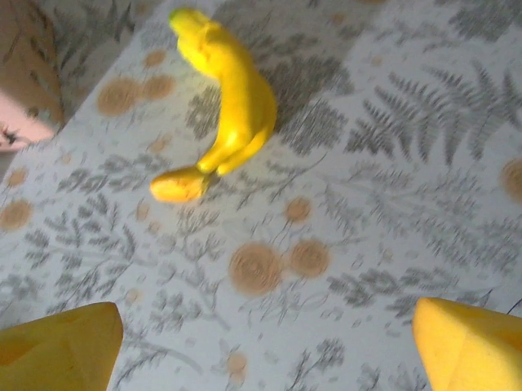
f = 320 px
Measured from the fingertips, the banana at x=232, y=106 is 6 in away.
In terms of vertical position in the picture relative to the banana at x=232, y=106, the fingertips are further down.
